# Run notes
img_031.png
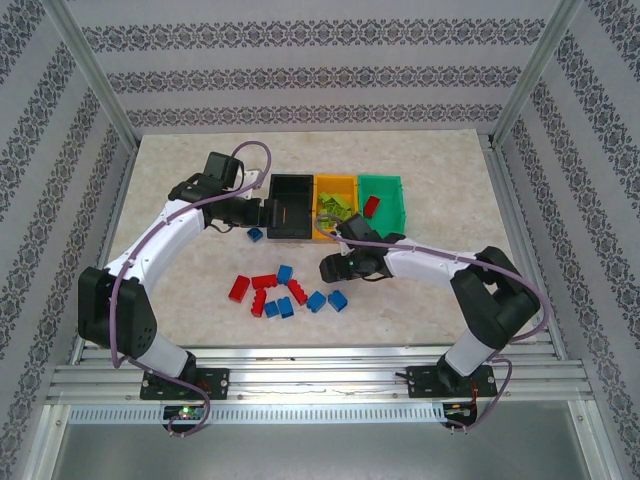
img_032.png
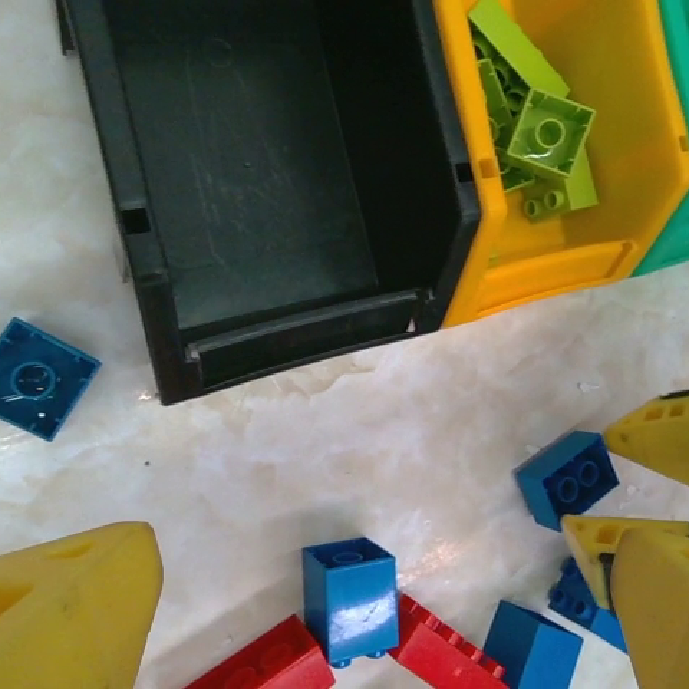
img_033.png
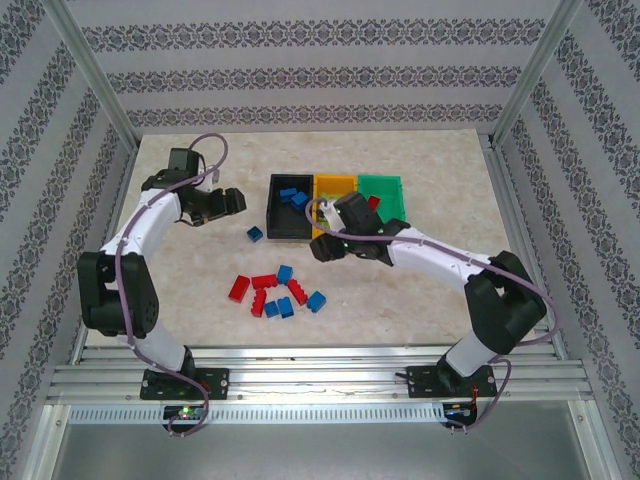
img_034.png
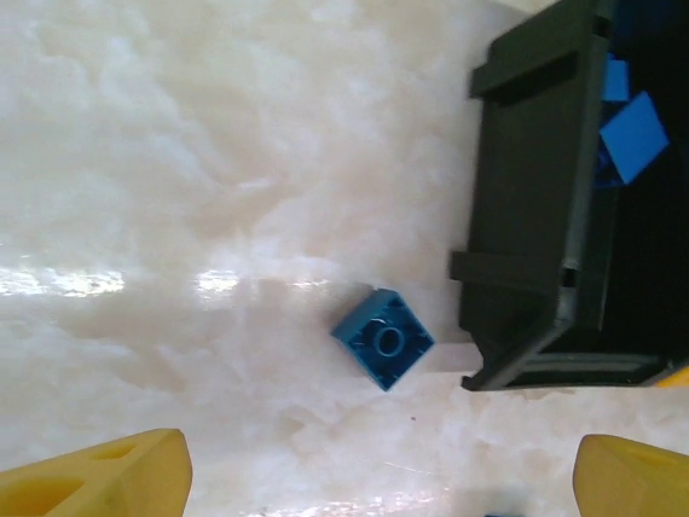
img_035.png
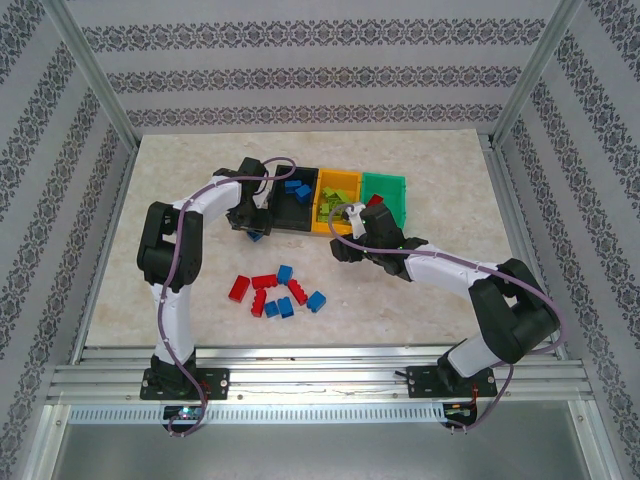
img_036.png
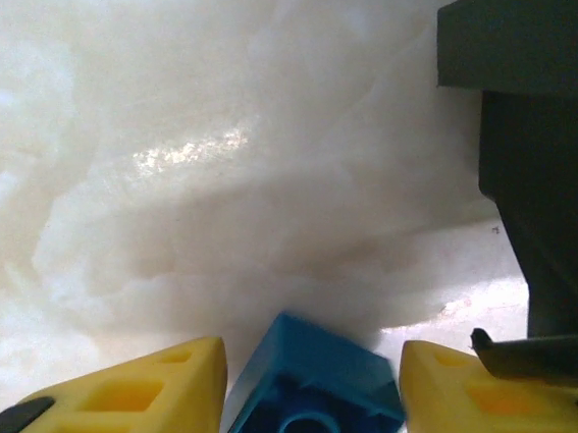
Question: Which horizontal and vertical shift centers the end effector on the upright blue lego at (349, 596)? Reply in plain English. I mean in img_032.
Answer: For the TCP to aim directly at the upright blue lego at (349, 596), the required in-plane correction is 0.6 inches to the left and 4.7 inches down.

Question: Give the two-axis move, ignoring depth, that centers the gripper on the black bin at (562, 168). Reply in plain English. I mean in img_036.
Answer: The gripper is lined up with the black bin at (562, 168) once it moves 1.4 inches to the right and 2.0 inches up.

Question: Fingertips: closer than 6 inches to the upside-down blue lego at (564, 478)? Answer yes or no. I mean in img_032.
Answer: No.

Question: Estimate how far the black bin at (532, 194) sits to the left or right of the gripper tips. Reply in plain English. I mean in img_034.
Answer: Centering the tool tip on the black bin at (532, 194) calls for a sideways translation of 2.4 inches to the right.

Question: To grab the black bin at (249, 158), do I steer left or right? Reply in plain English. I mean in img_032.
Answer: To reach the black bin at (249, 158), the hand has to go left.

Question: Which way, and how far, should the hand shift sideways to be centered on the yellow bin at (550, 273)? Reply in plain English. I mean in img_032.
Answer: The lateral shift required before the jaws line up with the yellow bin at (550, 273) is 3.1 inches to the right.

